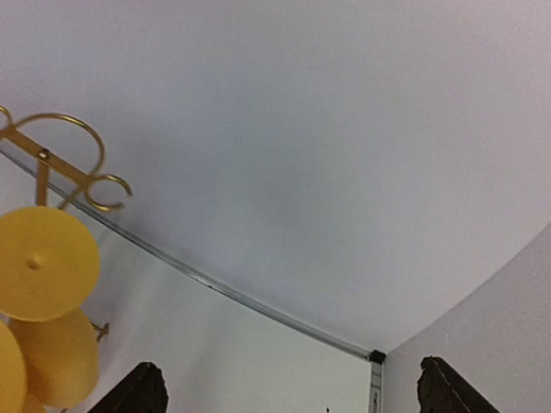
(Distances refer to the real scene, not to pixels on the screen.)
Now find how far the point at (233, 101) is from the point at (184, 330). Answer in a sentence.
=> A straight line from the point at (184, 330) to the point at (233, 101) would be 35.2 centimeters long.
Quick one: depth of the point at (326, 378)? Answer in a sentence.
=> Looking through the camera, the point at (326, 378) is about 59.4 centimeters away.
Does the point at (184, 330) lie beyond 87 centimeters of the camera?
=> no
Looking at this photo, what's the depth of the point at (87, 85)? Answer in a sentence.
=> Along the camera's viewing axis, the point at (87, 85) is 48.6 centimeters out.
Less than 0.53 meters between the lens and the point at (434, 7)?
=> yes
